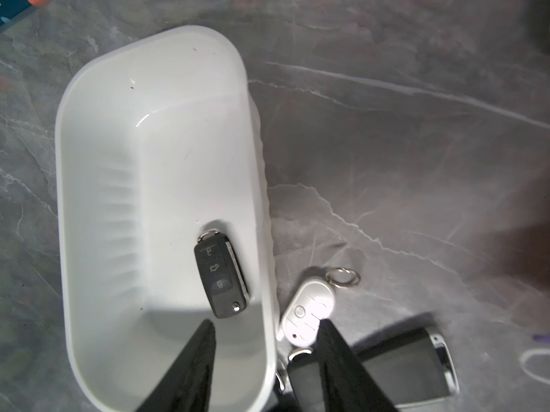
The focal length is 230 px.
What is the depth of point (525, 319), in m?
0.15
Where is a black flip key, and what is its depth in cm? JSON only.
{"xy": [220, 272], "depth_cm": 18.9}
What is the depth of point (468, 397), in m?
0.16
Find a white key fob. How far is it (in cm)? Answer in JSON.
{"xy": [311, 305], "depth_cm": 17.9}
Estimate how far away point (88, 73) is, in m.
0.18
